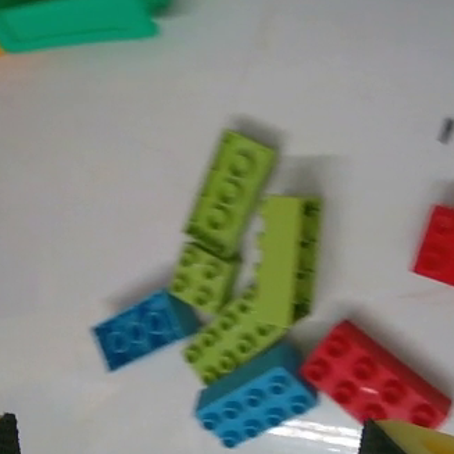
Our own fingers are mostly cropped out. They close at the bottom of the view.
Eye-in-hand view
distance from fingertips to the blue lego at (158, 321) in cm? Reply in plain English. The blue lego at (158, 321) is located 22.9 centimetres from the end effector's fingertips.
fingers to the blue brick at (263, 393) how far
(Unit: cm) Reply in plain English. From the end effector fingertips to the blue brick at (263, 393) it is 19.3 centimetres.
Sideways distance, fingertips to the lime brick at (238, 172) in cm? Reply in plain English. Taken left-right from the claw, the lime brick at (238, 172) is located 2.7 centimetres right.
What's the forward offset of the lime brick at (238, 172) from the fingertips along the tool axis in cm? Reply in plain English. Measured along the approach axis, the fingertips are short of the lime brick at (238, 172) by 21.5 centimetres.
